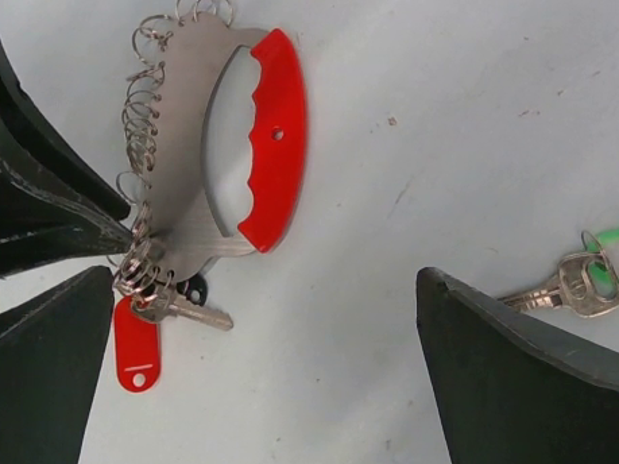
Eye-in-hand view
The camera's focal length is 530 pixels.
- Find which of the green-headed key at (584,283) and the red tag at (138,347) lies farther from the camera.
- The red tag.
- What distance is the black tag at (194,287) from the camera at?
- 266 mm.
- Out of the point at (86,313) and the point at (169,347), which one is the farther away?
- The point at (169,347).
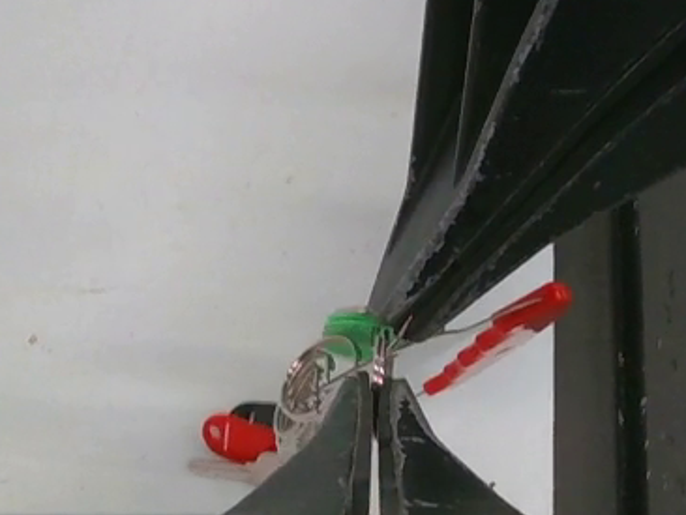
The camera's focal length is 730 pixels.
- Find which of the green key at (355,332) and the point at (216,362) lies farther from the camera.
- The point at (216,362).
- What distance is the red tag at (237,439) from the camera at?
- 329 mm.
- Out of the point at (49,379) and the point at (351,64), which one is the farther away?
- The point at (351,64).
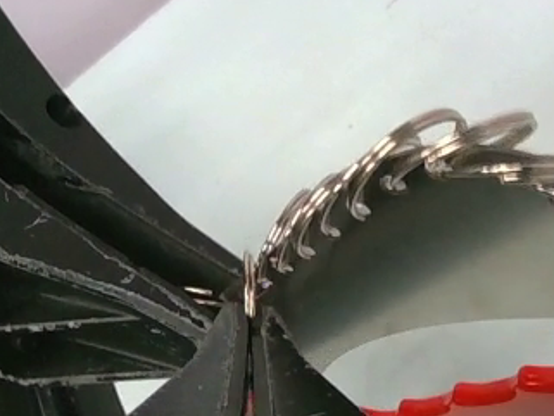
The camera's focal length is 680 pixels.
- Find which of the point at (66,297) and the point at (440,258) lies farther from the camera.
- The point at (66,297).
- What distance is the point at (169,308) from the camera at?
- 156 mm.
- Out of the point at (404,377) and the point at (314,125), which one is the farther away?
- The point at (314,125).
